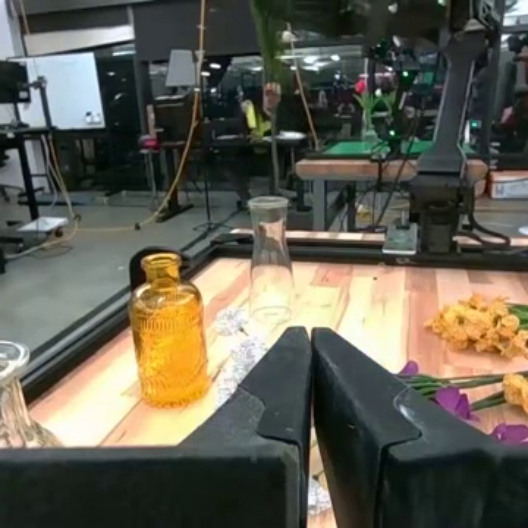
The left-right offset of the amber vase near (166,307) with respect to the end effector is 9.2 centimeters left.
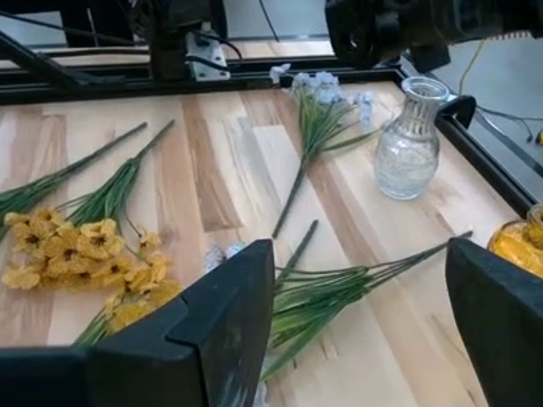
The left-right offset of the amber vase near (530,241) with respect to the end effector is 15.4 centimeters right.
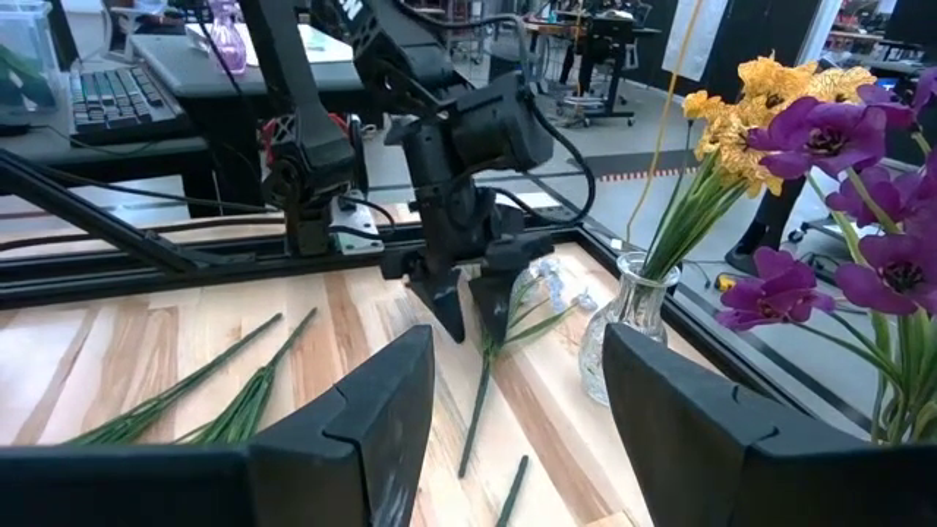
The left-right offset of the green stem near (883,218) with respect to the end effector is 12.4 centimeters right.
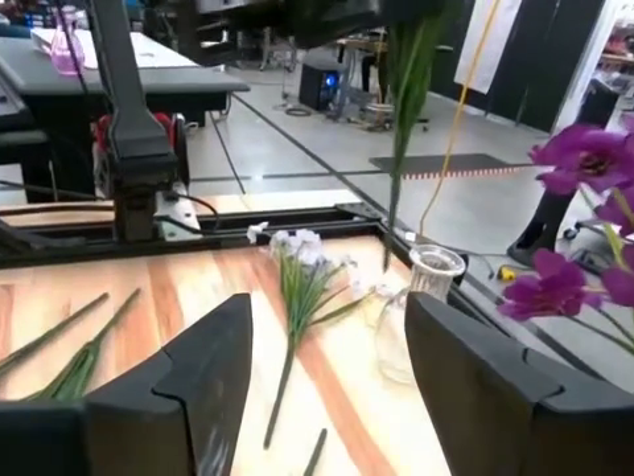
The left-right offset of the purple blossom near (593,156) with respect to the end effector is 9.7 centimeters right.
